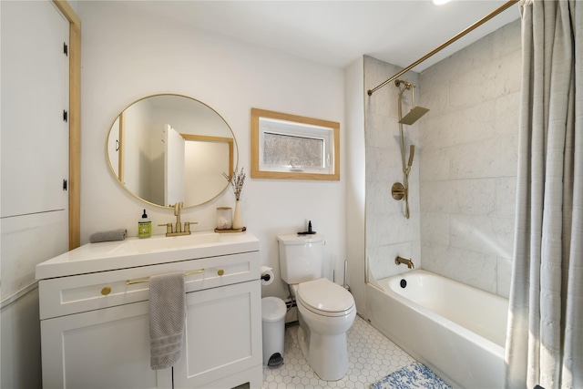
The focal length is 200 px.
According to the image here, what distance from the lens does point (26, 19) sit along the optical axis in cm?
88

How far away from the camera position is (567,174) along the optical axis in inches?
30.6

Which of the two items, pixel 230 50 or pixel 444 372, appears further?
pixel 230 50

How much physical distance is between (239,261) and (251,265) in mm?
81

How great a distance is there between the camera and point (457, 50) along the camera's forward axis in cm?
177

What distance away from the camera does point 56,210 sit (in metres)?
1.06

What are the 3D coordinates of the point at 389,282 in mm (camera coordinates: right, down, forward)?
(903, 815, 1826)

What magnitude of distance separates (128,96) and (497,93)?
2711mm

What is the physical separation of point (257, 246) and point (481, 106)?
2.11m

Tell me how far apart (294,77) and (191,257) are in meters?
1.67

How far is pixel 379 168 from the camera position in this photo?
187cm

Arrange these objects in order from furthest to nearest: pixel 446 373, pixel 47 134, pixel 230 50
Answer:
1. pixel 230 50
2. pixel 446 373
3. pixel 47 134

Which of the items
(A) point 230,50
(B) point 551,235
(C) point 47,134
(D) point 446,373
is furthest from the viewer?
(A) point 230,50

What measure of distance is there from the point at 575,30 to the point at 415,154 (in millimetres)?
1348

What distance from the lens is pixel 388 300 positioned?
1.57 m

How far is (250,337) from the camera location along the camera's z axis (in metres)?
1.13

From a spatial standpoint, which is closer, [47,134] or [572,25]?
[572,25]

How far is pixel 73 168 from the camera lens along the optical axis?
1.16 metres

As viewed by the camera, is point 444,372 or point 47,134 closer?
point 47,134

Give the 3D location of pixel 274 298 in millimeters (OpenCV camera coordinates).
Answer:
(-131, 807, 1539)

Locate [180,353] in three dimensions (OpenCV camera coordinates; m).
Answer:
(-0.54, 0.78, 0.96)

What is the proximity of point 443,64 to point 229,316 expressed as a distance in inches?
108

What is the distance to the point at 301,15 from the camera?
1390 millimetres
